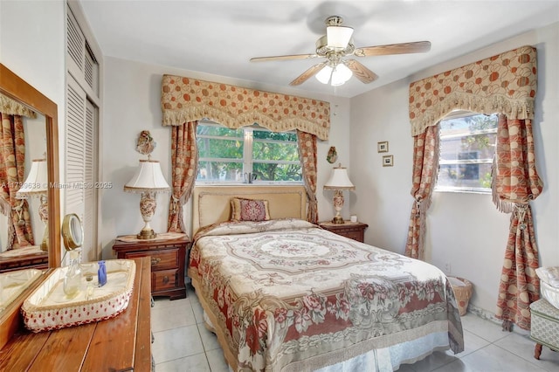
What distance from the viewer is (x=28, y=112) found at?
46.2 inches

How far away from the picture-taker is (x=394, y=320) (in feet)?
5.85

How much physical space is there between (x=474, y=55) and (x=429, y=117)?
2.28ft

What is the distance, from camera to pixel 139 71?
3.20m

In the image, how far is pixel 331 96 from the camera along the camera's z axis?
173 inches

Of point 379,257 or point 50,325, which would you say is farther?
point 379,257

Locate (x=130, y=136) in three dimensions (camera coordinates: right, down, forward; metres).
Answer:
(-1.69, -0.56, 3.19)

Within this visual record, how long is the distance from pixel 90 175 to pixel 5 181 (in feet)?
6.50

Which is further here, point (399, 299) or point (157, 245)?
point (157, 245)

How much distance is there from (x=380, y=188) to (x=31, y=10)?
379 cm

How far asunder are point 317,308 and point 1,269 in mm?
1375

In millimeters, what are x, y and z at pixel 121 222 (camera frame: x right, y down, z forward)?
(-1772, 407, 3152)

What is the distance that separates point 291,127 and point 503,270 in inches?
110

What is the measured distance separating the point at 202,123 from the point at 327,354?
289cm

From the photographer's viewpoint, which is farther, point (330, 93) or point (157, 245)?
point (330, 93)

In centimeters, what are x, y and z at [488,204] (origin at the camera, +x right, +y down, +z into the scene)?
(202, 18, 271)

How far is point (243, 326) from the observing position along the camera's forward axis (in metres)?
1.54

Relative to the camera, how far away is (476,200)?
9.21ft

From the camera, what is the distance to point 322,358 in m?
1.55

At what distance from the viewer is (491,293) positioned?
269 centimetres

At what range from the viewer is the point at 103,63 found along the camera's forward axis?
301 cm

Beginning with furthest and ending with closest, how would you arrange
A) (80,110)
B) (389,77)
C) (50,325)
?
(389,77), (80,110), (50,325)

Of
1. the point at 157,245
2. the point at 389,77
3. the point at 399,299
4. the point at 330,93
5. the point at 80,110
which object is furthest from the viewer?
the point at 330,93
